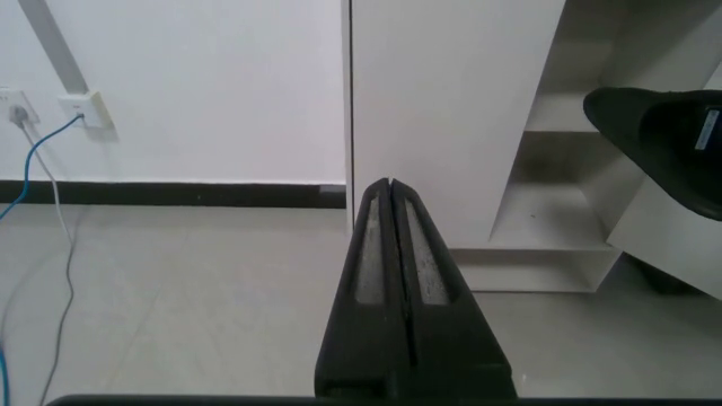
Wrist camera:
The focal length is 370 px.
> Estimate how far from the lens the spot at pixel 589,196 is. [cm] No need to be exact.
~67 centimetres
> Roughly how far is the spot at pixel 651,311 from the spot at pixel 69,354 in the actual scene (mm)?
~1042 millimetres
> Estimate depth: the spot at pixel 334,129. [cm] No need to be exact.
~74 centimetres
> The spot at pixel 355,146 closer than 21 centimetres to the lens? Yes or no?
No
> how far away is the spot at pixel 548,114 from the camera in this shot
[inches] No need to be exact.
~22 inches
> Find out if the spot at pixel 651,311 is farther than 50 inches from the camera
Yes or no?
No
